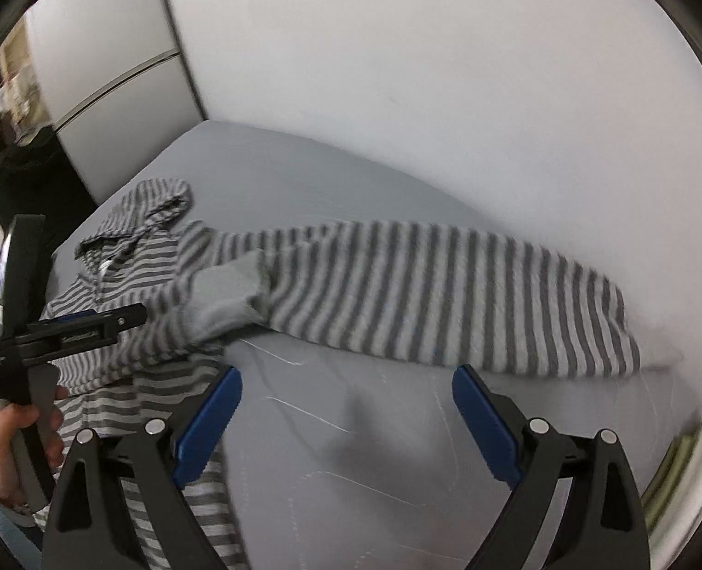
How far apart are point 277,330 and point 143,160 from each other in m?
0.966

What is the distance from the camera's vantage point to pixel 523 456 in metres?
0.057

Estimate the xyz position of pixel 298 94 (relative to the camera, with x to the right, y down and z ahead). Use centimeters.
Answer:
(-9.4, -34.6, 42.5)

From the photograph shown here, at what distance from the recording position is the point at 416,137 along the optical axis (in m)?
0.322

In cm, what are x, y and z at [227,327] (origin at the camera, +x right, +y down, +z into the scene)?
(-11.8, 4.0, 25.2)

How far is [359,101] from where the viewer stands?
0.345 m

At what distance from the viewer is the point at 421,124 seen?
30.1 cm

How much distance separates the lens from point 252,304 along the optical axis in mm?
267

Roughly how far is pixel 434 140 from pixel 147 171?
0.774 m

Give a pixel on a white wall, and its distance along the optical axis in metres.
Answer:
[439,98], 0.257 metres

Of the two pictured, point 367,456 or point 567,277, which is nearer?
point 367,456

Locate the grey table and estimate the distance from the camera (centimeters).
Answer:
(347, 452), 19.0 centimeters

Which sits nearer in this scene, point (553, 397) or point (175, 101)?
point (553, 397)

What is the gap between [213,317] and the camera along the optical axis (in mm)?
251

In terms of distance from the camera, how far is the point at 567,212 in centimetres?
22.2

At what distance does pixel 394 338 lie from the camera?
230mm

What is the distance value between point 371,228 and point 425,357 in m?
0.140

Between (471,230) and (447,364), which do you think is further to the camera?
(471,230)

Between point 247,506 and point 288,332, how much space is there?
164 millimetres
